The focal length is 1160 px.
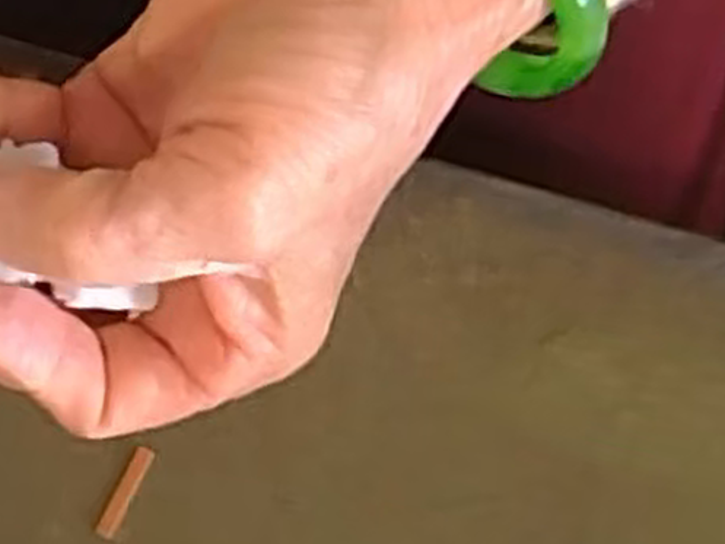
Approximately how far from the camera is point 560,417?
0.28 meters

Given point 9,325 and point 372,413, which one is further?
point 372,413

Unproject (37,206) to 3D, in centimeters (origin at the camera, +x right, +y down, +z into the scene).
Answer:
(-5.7, -1.1, 19.9)

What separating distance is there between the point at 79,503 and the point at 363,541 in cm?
6.6

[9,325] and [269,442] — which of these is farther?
[269,442]

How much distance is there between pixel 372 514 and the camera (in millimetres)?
275

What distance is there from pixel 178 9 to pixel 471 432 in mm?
118

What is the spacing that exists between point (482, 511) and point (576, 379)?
0.120 feet

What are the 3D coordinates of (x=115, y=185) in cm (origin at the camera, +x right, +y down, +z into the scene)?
(-4.3, -1.5, 19.7)

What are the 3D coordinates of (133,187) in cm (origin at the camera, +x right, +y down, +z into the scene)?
(-3.9, -1.4, 19.5)

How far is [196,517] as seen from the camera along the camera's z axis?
10.77 inches

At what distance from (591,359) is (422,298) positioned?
0.132ft

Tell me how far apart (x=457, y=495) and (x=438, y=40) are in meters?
0.11

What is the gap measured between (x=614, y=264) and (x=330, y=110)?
0.10 metres

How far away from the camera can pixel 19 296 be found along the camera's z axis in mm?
215

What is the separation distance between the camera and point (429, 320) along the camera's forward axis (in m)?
0.28

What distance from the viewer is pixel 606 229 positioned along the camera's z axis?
278mm

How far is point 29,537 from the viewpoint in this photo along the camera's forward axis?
271mm

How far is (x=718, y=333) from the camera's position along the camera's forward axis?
0.28 m

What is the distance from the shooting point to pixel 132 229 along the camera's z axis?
0.20 m
